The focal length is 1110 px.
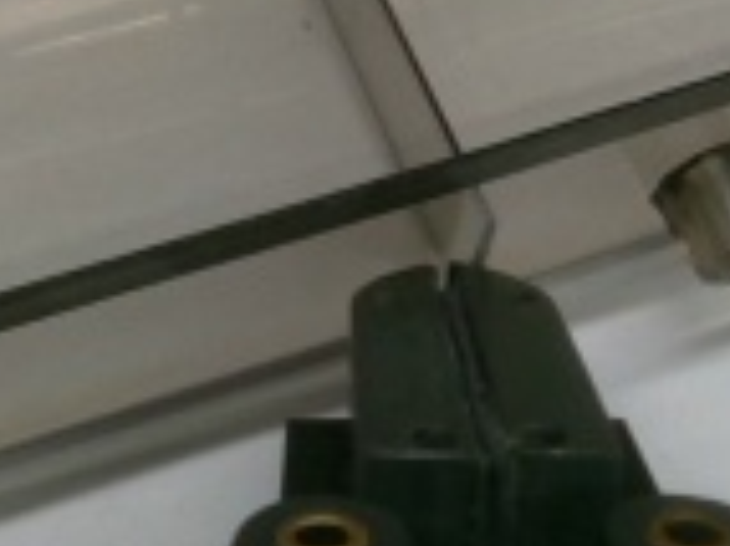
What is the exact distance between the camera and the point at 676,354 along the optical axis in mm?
120

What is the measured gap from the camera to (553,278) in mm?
123

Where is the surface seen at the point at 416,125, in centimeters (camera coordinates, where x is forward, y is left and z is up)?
(12.8, -0.6, 1.7)

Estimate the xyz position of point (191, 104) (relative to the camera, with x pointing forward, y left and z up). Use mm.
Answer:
(132, 21, 20)

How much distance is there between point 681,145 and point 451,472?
50mm

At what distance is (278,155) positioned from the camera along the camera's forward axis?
129mm

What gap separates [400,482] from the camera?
0.072 m

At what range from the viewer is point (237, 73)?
134mm

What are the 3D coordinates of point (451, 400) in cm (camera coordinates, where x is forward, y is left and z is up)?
(7.8, -0.6, -0.9)

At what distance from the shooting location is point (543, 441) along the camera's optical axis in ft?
0.240

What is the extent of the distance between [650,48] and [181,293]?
0.079 metres

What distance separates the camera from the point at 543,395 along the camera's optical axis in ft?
0.254

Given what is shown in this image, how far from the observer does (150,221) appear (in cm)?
12.4

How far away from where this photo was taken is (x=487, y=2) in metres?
0.141
